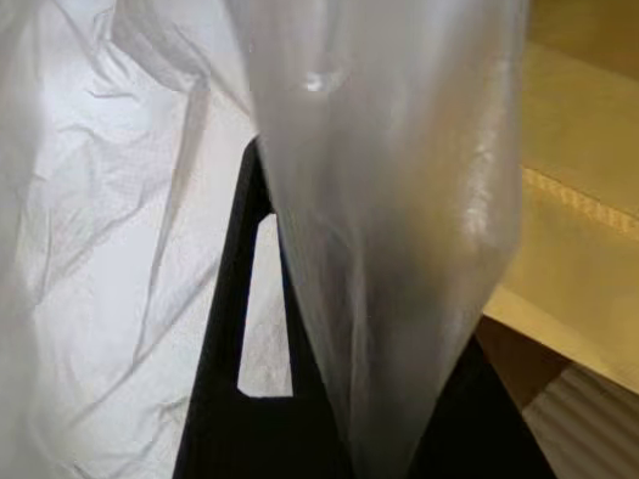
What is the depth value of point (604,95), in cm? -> roughly 24.4 cm
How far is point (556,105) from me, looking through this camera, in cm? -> roughly 25.4 cm
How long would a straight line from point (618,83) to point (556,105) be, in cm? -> roughly 2.0 cm
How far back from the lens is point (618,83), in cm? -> roughly 24.2 cm
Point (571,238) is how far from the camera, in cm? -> roughly 27.1 cm
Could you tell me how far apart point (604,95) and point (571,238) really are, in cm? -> roughly 5.1 cm
